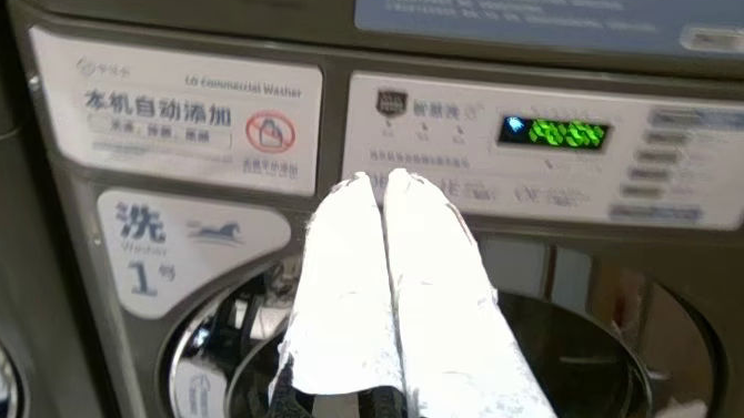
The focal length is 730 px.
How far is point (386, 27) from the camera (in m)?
0.419
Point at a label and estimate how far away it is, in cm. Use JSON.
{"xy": [181, 115], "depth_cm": 48.4}
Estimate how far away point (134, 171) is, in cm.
52.4
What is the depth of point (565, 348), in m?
0.642
